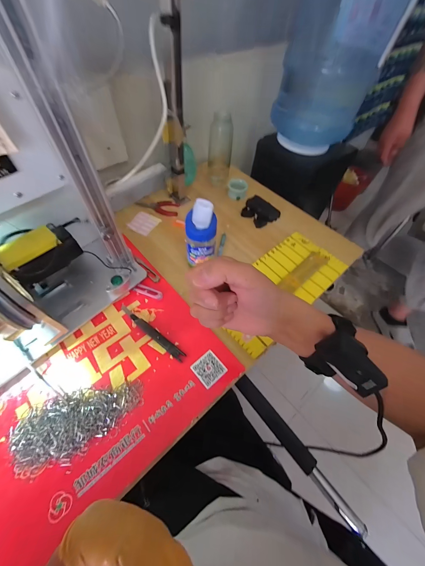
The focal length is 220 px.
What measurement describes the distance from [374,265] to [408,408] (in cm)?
153.3

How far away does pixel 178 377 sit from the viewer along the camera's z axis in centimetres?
41.2

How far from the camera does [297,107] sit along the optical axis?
0.653 meters

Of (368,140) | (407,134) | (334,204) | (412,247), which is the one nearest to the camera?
(407,134)

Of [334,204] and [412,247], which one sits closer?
[412,247]

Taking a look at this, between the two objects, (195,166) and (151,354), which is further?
(195,166)

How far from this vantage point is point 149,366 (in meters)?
0.422

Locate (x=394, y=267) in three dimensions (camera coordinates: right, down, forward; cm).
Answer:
(114.0, -9.7, 138.2)

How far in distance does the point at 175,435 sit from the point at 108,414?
0.387 feet

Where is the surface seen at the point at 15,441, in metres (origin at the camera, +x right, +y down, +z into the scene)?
(-0.307, 0.247, 0.344)

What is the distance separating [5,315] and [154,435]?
28.3cm

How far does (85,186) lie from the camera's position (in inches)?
13.08

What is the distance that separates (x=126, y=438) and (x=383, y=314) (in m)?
1.446

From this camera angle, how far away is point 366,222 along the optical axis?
98.5cm

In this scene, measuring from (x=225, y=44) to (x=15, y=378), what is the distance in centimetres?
90.8

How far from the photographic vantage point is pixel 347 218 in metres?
1.855

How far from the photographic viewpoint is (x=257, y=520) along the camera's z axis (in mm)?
314

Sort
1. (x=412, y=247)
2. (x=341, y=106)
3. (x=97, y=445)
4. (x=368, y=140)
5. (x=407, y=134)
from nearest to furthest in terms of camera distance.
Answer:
(x=97, y=445)
(x=341, y=106)
(x=407, y=134)
(x=412, y=247)
(x=368, y=140)

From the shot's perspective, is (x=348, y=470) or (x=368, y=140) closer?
(x=348, y=470)

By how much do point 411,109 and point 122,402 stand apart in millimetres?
1123

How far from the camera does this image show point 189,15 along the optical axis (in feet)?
1.680

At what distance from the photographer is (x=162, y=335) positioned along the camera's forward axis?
1.480 ft

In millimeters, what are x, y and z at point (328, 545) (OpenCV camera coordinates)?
(204, 463, 388)
